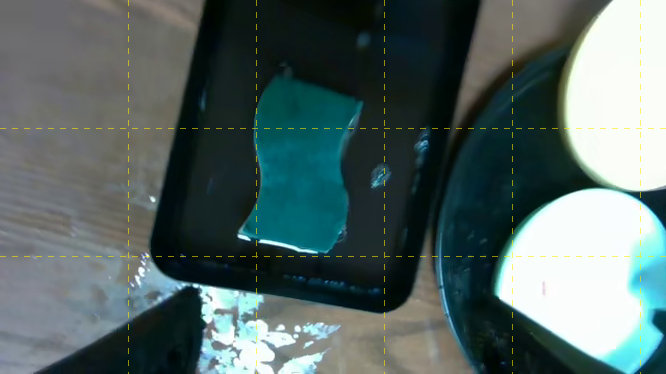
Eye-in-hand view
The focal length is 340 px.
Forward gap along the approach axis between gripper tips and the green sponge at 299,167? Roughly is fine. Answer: Approximately 16 cm
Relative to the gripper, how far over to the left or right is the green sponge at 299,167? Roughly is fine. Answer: 3 cm to the left
